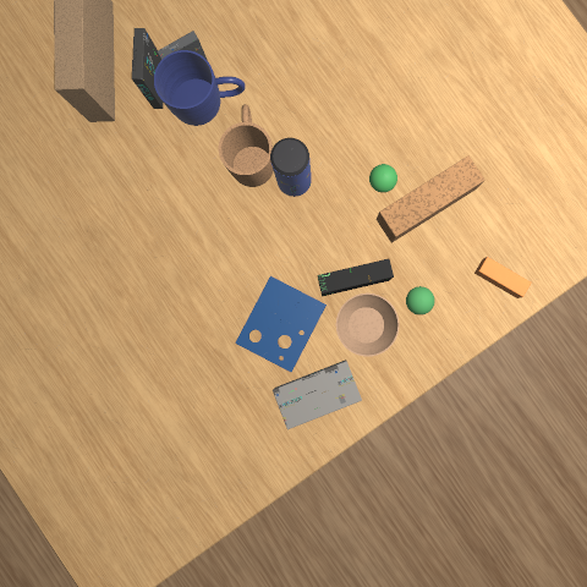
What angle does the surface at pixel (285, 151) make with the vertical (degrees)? 90
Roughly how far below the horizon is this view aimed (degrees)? 85
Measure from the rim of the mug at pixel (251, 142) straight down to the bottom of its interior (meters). 0.09
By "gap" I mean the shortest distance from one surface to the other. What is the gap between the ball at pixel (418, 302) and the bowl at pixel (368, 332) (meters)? 0.02
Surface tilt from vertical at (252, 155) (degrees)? 90
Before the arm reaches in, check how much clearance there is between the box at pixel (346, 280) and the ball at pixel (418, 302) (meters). 0.03
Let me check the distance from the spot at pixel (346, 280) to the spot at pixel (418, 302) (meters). 0.11
